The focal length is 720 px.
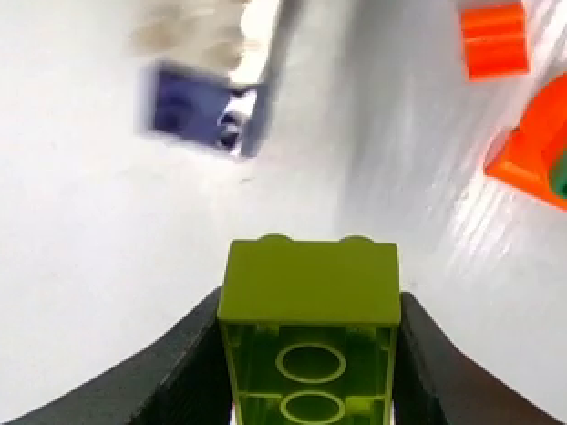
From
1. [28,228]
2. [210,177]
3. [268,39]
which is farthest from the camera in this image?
[28,228]

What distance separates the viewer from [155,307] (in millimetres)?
275

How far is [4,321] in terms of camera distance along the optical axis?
291mm

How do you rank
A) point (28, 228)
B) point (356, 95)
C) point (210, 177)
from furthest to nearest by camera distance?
point (28, 228) > point (210, 177) > point (356, 95)

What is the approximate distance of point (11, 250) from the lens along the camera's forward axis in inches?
10.71

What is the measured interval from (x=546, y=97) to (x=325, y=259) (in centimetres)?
10.7

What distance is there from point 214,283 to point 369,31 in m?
0.11

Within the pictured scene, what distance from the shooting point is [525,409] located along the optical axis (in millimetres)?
84

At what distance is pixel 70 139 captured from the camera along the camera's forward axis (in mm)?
243

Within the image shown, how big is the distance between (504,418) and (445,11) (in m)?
0.15

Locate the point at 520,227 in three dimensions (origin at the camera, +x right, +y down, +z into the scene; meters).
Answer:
(0.079, 0.005, 0.231)

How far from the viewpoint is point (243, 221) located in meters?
0.25

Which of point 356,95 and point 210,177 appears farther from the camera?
point 210,177

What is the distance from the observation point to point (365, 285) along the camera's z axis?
0.13 m

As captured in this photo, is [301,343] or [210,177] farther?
[210,177]

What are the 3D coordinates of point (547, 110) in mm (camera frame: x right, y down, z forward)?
(78, -30, 206)

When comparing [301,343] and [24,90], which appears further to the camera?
[24,90]

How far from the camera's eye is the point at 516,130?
0.21 m

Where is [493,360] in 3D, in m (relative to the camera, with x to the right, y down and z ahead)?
(0.078, 0.055, 0.261)

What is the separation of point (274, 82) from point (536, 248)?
103mm

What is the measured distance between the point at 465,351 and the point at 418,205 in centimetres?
6.5

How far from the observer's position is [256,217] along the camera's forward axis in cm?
24.6

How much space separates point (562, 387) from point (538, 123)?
11.2 cm
